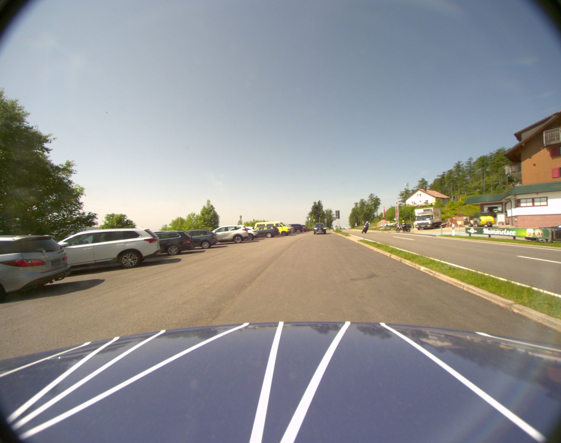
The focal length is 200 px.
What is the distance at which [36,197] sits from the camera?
1096 cm

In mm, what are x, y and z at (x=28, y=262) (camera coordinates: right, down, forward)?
(-6245, 944, 4867)

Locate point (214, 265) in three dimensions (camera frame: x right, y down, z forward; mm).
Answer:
(-2843, 1782, 8382)

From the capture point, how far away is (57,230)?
14536mm

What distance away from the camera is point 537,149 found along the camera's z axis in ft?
90.9

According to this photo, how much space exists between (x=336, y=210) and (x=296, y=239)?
12368 millimetres

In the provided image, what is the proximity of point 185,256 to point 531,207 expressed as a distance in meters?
43.7

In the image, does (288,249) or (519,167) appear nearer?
(288,249)

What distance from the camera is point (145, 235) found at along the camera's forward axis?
864 centimetres

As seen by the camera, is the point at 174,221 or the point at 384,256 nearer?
the point at 384,256

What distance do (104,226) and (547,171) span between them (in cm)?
5557

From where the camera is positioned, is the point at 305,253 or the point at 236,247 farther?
the point at 236,247

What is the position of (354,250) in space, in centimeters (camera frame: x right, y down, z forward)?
(413, 153, 1117)

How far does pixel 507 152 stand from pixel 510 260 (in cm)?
3494

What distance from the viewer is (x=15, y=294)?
4.60 m

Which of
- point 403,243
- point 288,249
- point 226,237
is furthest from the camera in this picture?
point 226,237

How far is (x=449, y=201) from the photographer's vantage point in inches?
3027

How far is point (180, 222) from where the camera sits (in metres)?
22.8

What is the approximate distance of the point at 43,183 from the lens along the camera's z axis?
35.0 ft

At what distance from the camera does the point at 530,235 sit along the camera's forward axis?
11.7 meters

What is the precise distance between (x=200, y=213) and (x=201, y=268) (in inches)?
726

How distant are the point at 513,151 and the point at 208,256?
145 ft

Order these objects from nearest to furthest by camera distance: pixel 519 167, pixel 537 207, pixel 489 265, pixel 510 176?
1. pixel 489 265
2. pixel 537 207
3. pixel 519 167
4. pixel 510 176
